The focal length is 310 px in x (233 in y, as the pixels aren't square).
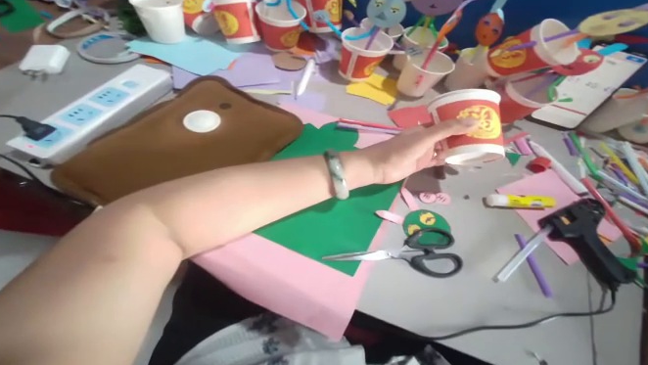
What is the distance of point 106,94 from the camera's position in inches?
14.21

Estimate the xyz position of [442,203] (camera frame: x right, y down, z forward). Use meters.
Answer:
(0.142, 0.031, 0.383)

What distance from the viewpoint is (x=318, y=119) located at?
41.1 cm

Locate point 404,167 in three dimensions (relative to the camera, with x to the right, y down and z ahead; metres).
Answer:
(0.083, -0.022, 0.320)

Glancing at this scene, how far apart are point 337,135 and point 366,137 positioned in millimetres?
40

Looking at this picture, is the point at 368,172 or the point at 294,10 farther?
the point at 294,10

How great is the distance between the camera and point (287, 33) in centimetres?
42.8

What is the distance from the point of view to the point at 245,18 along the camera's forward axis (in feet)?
1.333

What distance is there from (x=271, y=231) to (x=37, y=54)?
0.437 m

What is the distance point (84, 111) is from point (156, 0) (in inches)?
9.43

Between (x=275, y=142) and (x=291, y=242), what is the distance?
0.499ft

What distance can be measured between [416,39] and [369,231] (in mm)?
374

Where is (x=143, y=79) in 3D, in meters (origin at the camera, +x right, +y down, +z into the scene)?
(-0.231, -0.175, 0.376)

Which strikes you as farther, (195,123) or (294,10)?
(294,10)

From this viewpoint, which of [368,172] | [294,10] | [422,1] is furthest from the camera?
[294,10]

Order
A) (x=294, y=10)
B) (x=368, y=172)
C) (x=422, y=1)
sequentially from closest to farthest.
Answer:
1. (x=368, y=172)
2. (x=422, y=1)
3. (x=294, y=10)

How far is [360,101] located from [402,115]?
6.9 cm

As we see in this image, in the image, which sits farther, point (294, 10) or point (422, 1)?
point (294, 10)

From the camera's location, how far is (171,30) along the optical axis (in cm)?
42.0

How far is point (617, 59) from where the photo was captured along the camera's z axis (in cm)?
38.2

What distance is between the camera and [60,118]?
1.114 feet

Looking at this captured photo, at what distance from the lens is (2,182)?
0.611 meters

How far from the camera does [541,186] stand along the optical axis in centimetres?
41.6
